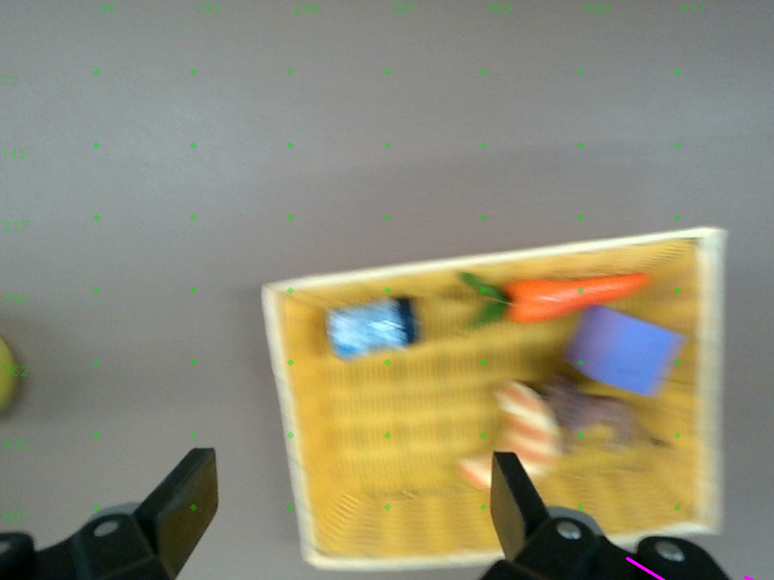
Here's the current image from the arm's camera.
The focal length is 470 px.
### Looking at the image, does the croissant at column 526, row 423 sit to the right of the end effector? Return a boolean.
true

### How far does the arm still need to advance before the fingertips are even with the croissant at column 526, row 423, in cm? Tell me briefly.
Around 27.9 centimeters forward.

